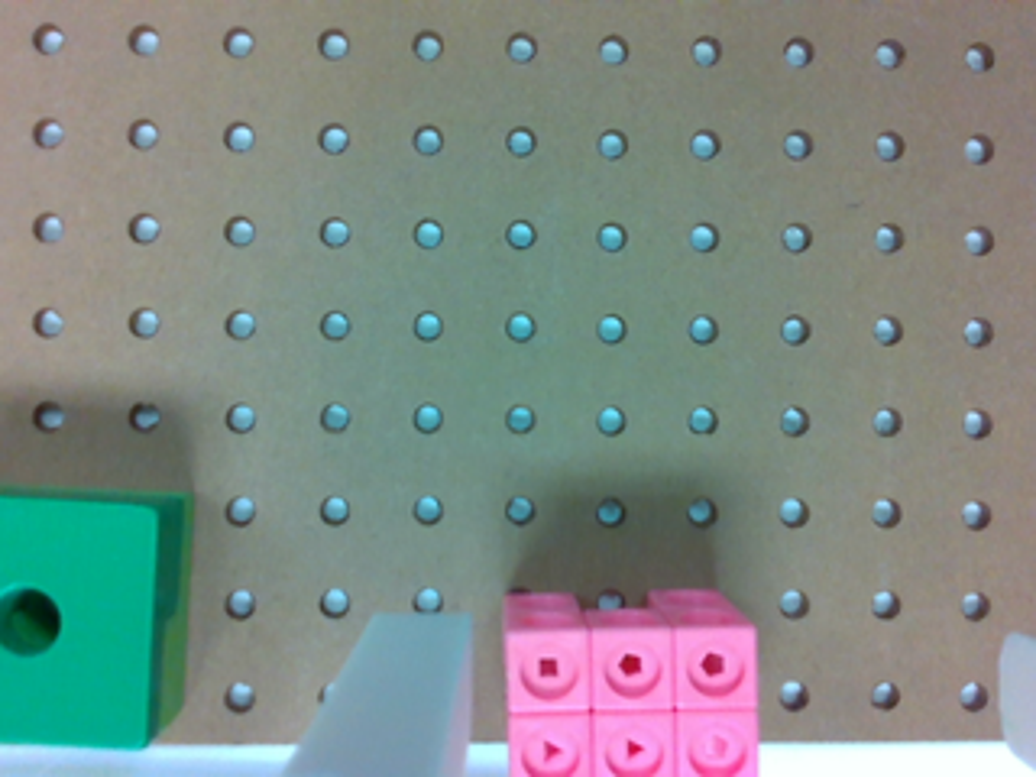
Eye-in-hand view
**Question:** Can you estimate how wide the pink block near (632,639) actually is, in centimetres?
**Answer:** 1.8

**Question:** What's the camera's distance to the pink block near (632,639), in centimetres?
**Answer:** 23.4

